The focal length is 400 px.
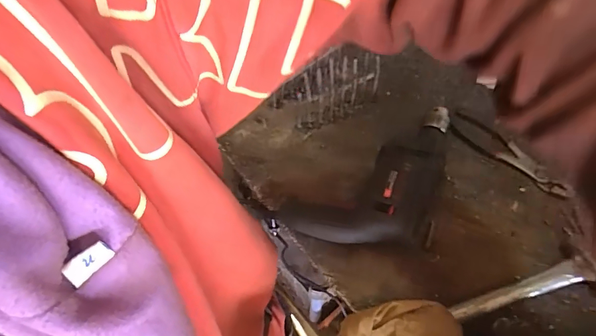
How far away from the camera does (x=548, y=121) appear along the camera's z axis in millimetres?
174

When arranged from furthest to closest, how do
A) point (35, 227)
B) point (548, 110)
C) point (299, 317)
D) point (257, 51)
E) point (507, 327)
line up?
point (299, 317)
point (507, 327)
point (257, 51)
point (548, 110)
point (35, 227)

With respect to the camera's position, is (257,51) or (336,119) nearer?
(257,51)

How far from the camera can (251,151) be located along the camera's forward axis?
0.611m

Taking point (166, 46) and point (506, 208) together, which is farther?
point (506, 208)

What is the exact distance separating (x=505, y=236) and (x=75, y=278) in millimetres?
518

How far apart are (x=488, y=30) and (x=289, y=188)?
0.415 meters

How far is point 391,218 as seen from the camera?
0.484 meters

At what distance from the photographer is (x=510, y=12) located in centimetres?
16.7

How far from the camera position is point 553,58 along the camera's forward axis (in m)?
0.160

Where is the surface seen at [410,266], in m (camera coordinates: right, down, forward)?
(0.141, 0.123, 0.503)

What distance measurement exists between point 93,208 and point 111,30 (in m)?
0.080

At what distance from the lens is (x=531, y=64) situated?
0.170m

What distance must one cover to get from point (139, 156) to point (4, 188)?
0.067 meters

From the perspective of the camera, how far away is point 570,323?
46.6 centimetres

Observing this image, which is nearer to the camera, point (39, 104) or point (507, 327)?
point (39, 104)

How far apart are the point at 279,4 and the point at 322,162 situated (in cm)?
42.1

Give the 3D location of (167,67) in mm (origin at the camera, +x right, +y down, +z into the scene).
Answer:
(-68, -52, 209)

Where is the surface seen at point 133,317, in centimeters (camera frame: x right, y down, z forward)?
(-7.0, 6.4, 17.1)

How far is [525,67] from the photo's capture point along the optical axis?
17.2 cm

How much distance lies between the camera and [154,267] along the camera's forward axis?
187 mm

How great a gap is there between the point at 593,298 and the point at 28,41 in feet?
1.911

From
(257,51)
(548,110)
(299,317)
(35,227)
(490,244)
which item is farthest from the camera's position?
(299,317)
